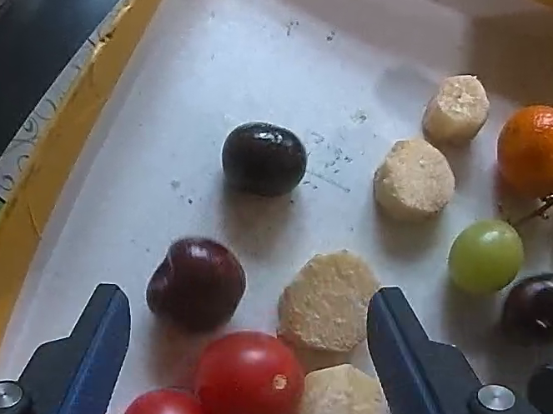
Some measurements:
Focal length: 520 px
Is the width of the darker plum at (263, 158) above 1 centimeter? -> Yep
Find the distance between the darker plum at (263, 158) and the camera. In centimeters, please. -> 16.5
